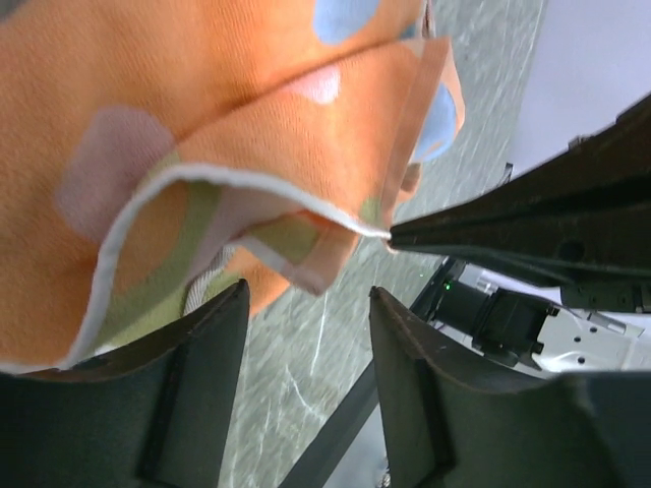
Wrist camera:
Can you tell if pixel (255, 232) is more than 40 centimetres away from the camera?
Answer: Nope
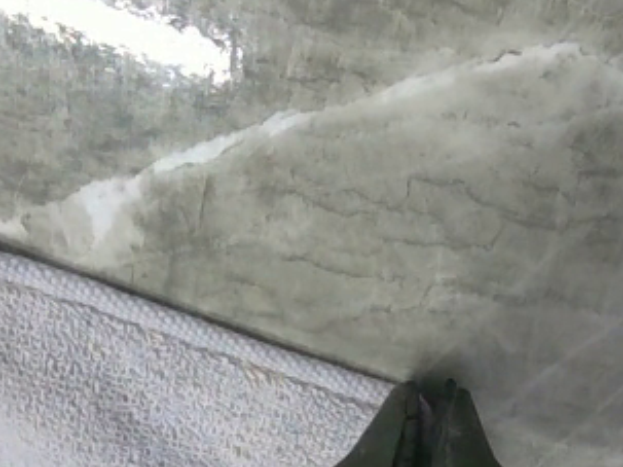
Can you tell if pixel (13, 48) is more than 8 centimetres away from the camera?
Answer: Yep
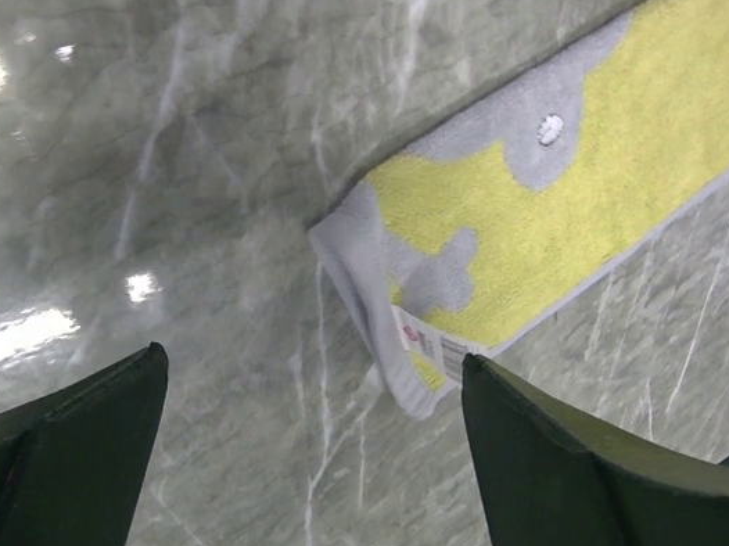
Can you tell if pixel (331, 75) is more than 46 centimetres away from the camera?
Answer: Nope
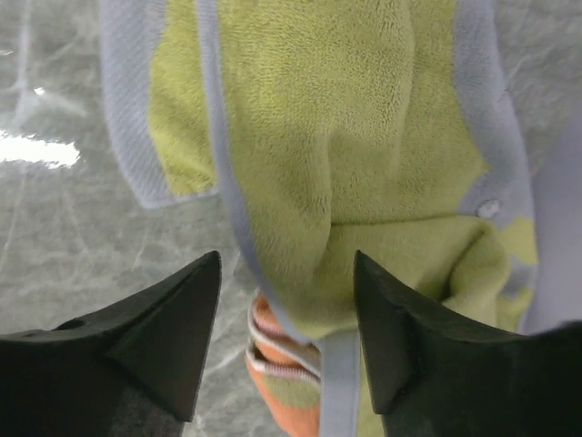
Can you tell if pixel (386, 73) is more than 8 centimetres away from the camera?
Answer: Yep
